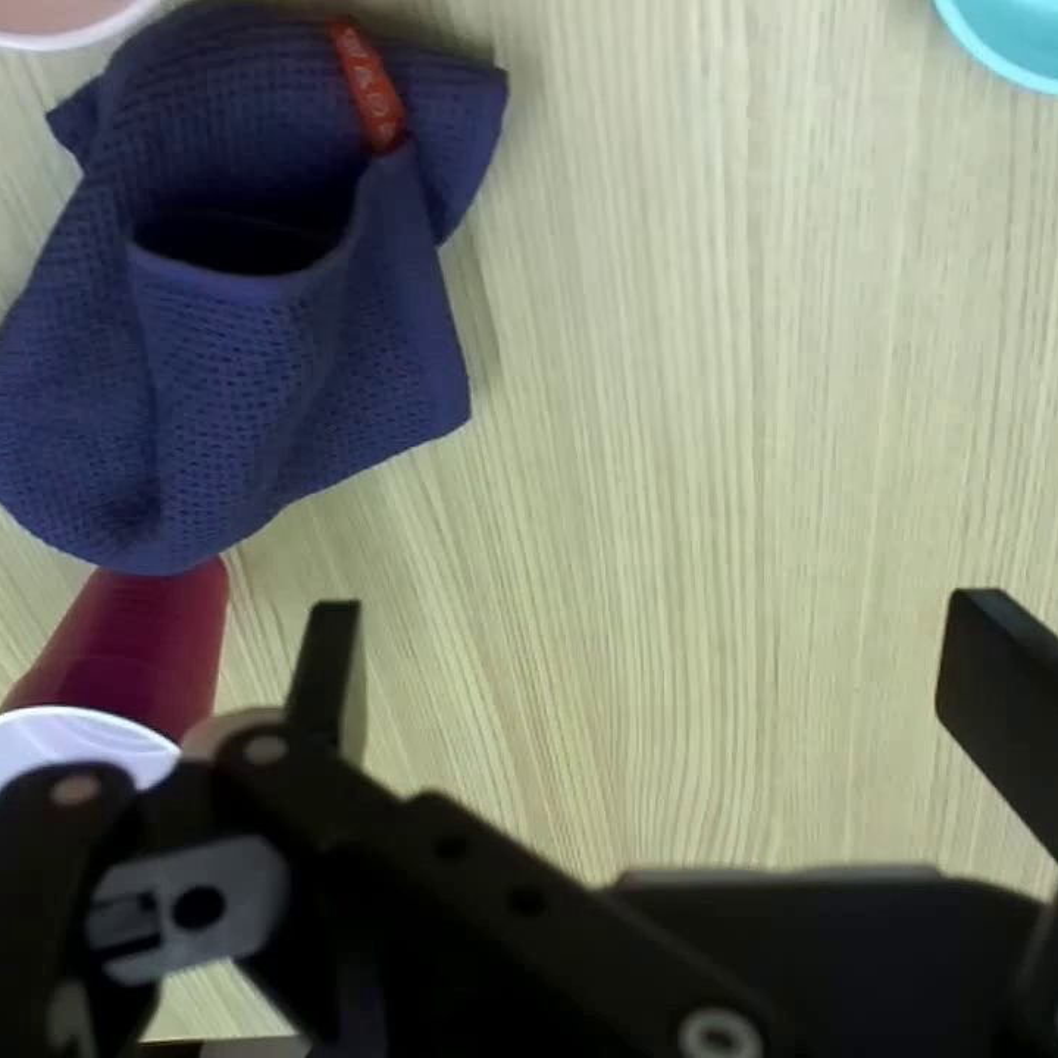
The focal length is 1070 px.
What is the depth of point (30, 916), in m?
0.088
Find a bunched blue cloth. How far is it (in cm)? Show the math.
Location: (222, 382)
Opposite edges: (39, 254), (458, 346)
Apparent size = √((458 − 39)² + (346 − 254)²) = 429 px
True size ≈ 14.0 cm
Distance = focal length × true size / apparent size = 1070 × 14.0 / 429 = 34.9 cm
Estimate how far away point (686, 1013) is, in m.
0.071
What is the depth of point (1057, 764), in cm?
12.7
